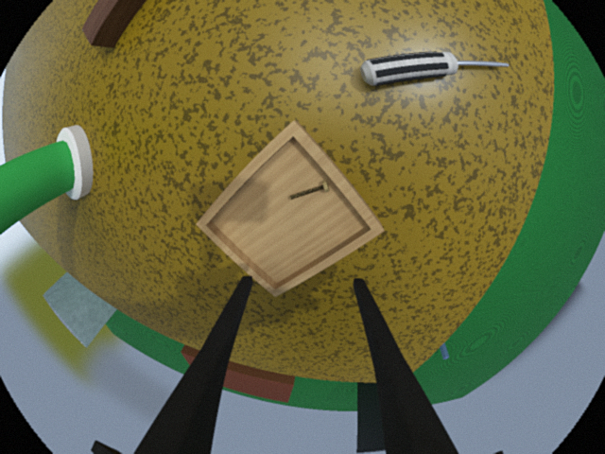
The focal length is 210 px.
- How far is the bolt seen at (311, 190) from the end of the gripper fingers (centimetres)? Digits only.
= 5
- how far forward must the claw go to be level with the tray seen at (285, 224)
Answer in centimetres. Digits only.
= 3
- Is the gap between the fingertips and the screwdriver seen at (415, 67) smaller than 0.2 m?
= Yes.
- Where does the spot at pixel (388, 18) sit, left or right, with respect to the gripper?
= right
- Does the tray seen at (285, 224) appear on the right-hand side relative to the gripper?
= No.
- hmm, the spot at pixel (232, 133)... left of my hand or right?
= left
